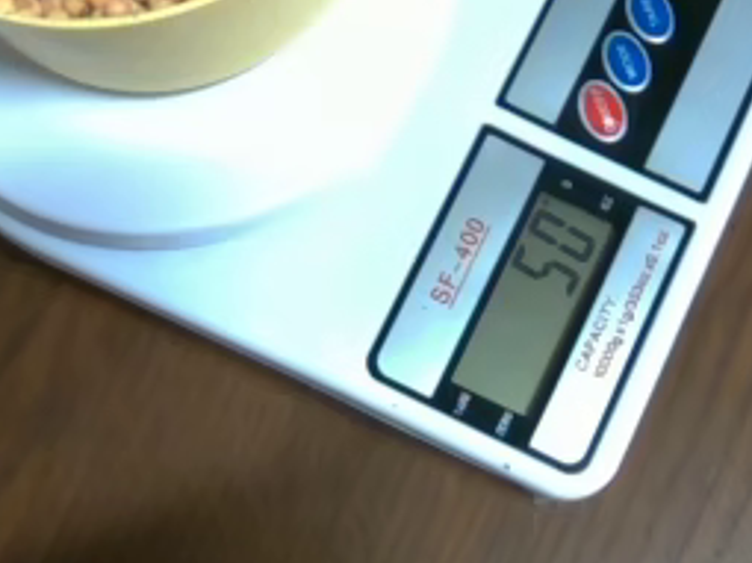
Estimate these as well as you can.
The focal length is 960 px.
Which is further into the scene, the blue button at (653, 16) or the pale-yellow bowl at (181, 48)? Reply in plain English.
Out of the blue button at (653, 16) and the pale-yellow bowl at (181, 48), the one further from the camera is the blue button.
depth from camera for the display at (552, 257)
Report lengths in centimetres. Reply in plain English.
From the viewpoint of this photo, the display at (552, 257) is 22.4 centimetres away.
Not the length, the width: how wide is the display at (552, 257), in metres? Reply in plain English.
The display at (552, 257) has a width of 0.019 metres.
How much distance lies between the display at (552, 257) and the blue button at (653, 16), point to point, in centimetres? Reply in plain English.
The 3D distance between the display at (552, 257) and the blue button at (653, 16) comes to 6.8 centimetres.
